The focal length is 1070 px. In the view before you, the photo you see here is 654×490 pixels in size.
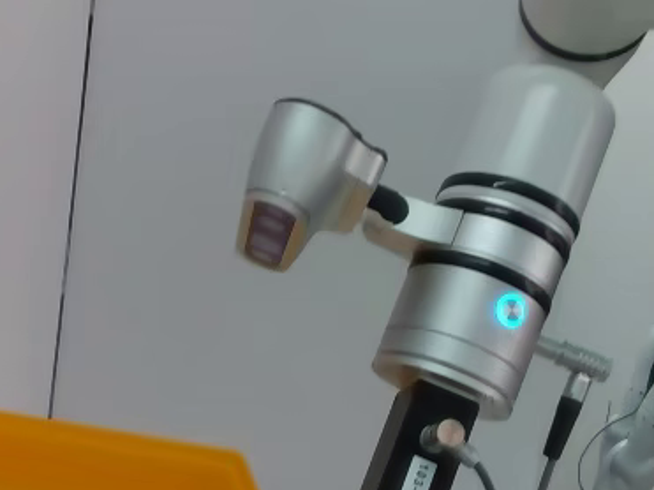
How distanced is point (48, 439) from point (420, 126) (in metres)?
0.406

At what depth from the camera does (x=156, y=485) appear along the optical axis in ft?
1.776

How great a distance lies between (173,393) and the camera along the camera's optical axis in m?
0.874

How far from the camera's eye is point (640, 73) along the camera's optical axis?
7.888 feet

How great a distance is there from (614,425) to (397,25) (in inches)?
52.35

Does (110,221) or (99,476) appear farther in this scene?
(110,221)

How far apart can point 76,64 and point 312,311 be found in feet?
0.915

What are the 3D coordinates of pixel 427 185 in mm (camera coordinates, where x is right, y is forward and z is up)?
(76, 834, 45)

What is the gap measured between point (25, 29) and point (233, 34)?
0.165 m

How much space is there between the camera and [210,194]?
0.868 meters

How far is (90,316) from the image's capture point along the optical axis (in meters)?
0.889

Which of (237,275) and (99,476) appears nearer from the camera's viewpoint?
(99,476)

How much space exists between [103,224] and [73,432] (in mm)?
358

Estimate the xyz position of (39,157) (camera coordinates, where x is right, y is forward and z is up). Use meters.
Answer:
(-0.223, 0.828, 0.068)

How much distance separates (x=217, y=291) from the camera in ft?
2.842

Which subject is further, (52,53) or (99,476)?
(52,53)

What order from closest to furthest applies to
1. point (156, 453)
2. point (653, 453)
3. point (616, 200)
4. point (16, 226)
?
point (156, 453) → point (16, 226) → point (653, 453) → point (616, 200)

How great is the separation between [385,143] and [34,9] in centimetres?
28.2

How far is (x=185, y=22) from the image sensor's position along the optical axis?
87.1cm

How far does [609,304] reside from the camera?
2408 millimetres

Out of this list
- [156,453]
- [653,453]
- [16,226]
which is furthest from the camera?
[653,453]

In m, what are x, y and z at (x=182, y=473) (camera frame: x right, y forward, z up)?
(-0.073, 0.539, -0.117)

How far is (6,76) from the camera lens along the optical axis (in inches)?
30.18
